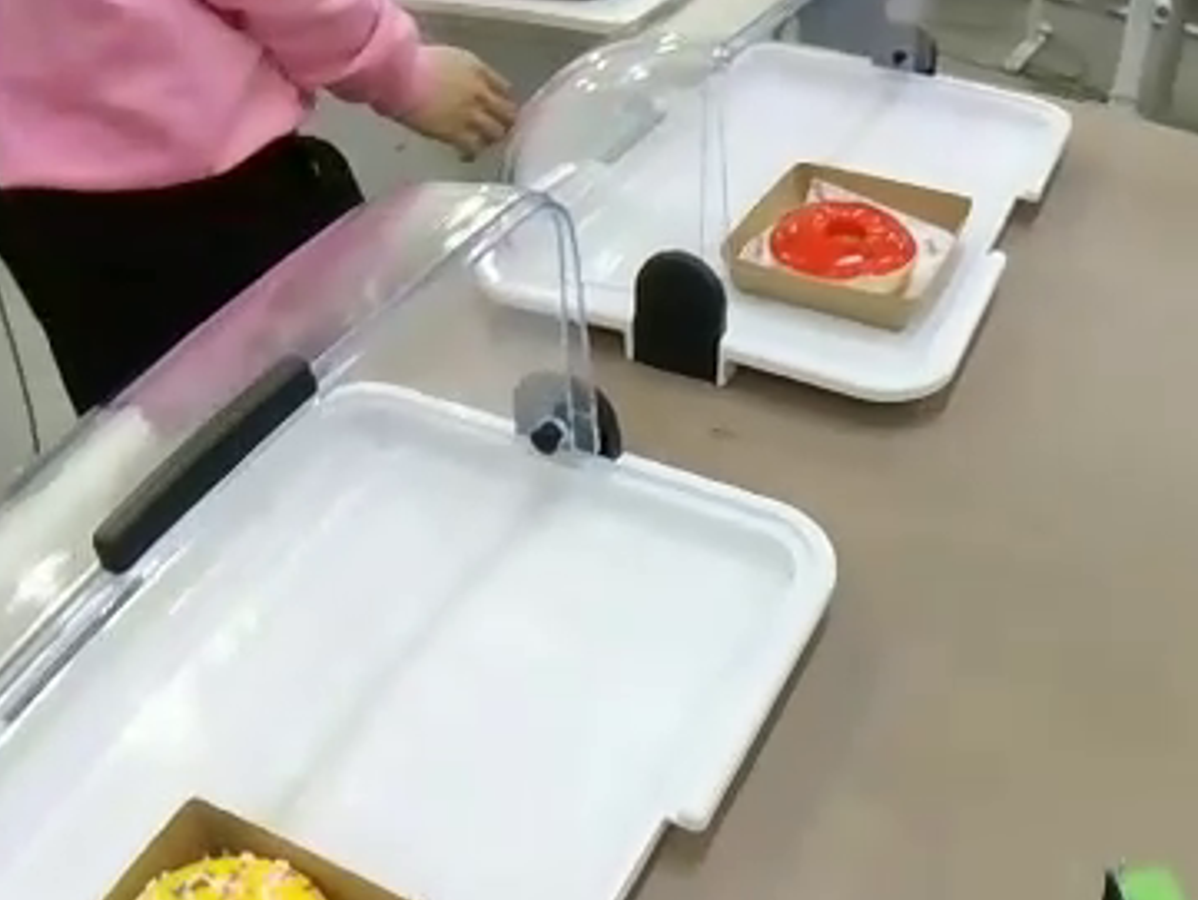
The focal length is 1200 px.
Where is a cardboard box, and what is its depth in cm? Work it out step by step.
Position in the image: (944, 210)
Endpoints: (748, 216), (950, 269)
Apparent span = sqrt((950 - 748)^2 + (269 - 216)^2) = 209 px
True span ≈ 14.0 cm
Distance from the camera = focal length * true span / apparent span = 1200 * 14.0 / 209 = 80.4 cm
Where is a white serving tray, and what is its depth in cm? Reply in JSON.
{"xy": [788, 104], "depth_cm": 95.8}
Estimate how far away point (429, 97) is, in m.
0.806
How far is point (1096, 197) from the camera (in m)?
0.881
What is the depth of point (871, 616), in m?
0.564
